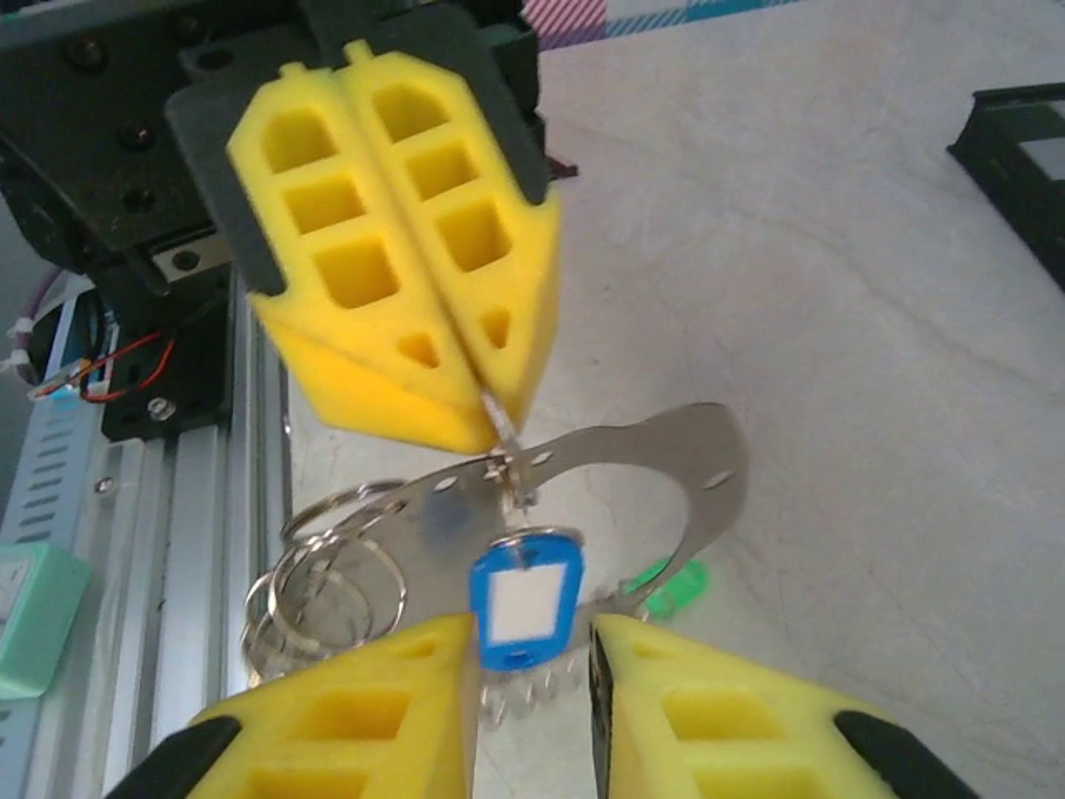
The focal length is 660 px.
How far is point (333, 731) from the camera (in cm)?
7.1
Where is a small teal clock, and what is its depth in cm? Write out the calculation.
Position in the image: (42, 578)
Endpoints: (44, 543), (44, 691)
Span in the image = 691 - 543 = 148 px
Actual span ≈ 6.3 cm
Depth = focal length * actual span / span in the image = 660 * 6.3 / 148 = 28.1 cm
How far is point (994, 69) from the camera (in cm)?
53.0
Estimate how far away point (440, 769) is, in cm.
6.2
